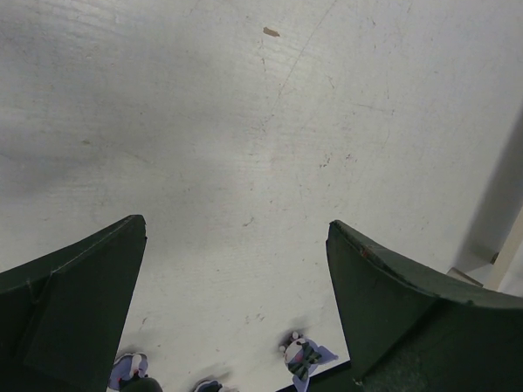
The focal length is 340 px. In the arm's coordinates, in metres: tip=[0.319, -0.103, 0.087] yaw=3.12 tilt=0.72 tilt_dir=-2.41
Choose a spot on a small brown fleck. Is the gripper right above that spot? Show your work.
Small brown fleck: pixel (271, 32)
Spot straight below the gripper: (172, 171)
Gap right in the image ≈ 0.068 m
Gap up in the image ≈ 0.077 m
Image right, in the arm's axes = (cos(yaw), sin(yaw)) = (cos(3.12), sin(3.12)) = (-1.000, 0.022)
Image up, in the arm's axes = (-sin(yaw), cos(yaw)) = (-0.022, -1.000)
Move = gap right × image right + gap up × image up = 0.068 × (-1.000, 0.022) + 0.077 × (-0.022, -1.000) = (-0.070, -0.076) m
New position = tip + move = (0.319, -0.103) + (-0.070, -0.076) = (0.249, -0.179) m
Distance to move = √((-0.070)² + (-0.076)²) = 0.103 m
Lined up (within 0.02 m)? 0.103 ≥ 0.02, so no
